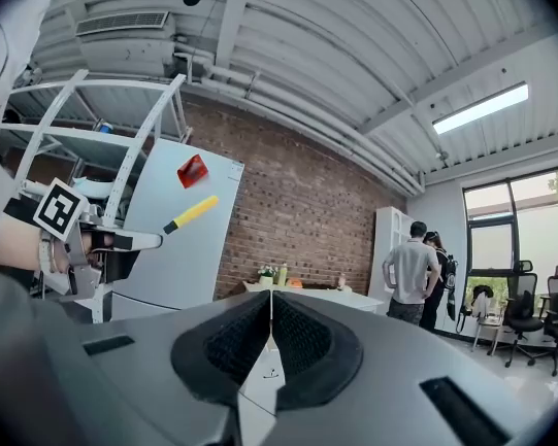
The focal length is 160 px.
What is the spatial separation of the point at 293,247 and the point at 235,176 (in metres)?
1.03

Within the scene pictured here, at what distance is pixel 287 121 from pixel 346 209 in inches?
51.91

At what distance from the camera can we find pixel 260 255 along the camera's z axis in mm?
1483

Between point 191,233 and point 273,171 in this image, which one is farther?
point 273,171

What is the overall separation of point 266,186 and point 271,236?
508 millimetres

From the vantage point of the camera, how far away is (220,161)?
79.3 cm

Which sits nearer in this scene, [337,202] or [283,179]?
[283,179]

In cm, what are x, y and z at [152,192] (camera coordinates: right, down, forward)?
(-63.0, -15.0, 63.4)

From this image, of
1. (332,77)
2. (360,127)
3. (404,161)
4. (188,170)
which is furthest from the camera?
(404,161)

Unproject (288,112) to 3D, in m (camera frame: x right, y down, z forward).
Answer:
(0.106, -1.180, 1.452)

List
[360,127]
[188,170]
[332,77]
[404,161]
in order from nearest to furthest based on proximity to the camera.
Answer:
[188,170], [332,77], [360,127], [404,161]

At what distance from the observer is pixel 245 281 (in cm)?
140.4

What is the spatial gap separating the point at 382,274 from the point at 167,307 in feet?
7.58

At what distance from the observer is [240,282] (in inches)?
54.53

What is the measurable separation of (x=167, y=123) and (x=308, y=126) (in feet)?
4.90

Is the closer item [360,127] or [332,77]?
[332,77]

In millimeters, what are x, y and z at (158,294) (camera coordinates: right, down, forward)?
(-591, 357, 614)

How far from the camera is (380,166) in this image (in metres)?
2.01

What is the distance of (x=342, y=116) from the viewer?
1766mm

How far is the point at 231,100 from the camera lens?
141.9cm

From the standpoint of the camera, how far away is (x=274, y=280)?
149.1 cm

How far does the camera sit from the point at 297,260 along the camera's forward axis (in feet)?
5.36

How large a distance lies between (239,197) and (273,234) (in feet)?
1.63
